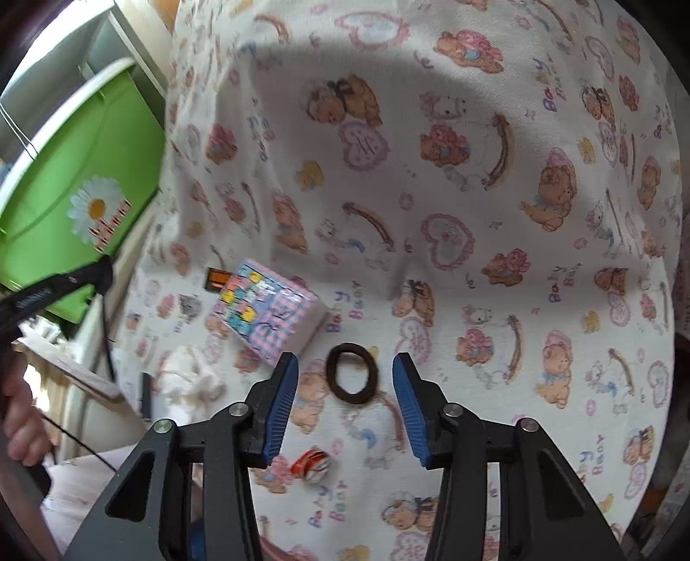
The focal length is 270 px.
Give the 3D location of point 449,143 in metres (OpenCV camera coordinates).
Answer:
(0.047, -0.067, 0.100)

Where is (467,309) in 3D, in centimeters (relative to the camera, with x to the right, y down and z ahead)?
(7.8, 1.2, 15.5)

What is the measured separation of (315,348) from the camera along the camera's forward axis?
17.6 cm

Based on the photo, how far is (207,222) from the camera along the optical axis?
224 mm

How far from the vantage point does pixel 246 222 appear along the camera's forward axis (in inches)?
7.65

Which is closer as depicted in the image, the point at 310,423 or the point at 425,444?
the point at 425,444

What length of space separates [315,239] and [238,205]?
7.5 cm

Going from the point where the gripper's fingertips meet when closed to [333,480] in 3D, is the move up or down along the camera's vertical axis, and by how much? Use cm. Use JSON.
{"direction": "down", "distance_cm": 7.5}

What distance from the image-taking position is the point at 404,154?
116 millimetres

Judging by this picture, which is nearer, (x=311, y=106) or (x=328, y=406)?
(x=311, y=106)

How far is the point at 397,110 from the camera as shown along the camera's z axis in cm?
9.6

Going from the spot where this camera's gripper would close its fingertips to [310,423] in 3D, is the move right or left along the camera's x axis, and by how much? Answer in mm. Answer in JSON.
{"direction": "left", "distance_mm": 23}

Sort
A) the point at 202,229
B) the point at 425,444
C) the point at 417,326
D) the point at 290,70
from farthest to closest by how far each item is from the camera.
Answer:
the point at 202,229, the point at 417,326, the point at 290,70, the point at 425,444

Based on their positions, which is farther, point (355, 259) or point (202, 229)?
point (202, 229)

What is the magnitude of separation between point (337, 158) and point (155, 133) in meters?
0.457

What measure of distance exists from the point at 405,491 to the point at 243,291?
16.6 centimetres

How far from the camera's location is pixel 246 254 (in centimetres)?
21.3

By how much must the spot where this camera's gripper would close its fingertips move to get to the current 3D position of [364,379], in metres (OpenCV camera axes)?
(0.011, 0.017, 0.025)

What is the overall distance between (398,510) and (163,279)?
1.070ft

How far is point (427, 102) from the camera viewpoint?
0.286ft

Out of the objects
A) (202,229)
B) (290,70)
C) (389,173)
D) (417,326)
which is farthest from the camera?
(202,229)

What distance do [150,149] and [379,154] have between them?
0.469m

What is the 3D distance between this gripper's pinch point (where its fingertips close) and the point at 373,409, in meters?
0.035

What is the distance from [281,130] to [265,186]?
0.045 m

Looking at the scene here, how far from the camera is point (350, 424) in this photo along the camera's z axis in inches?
5.62

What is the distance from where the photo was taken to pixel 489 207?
119mm

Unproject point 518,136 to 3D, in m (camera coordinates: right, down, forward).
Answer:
(0.074, -0.066, 0.081)
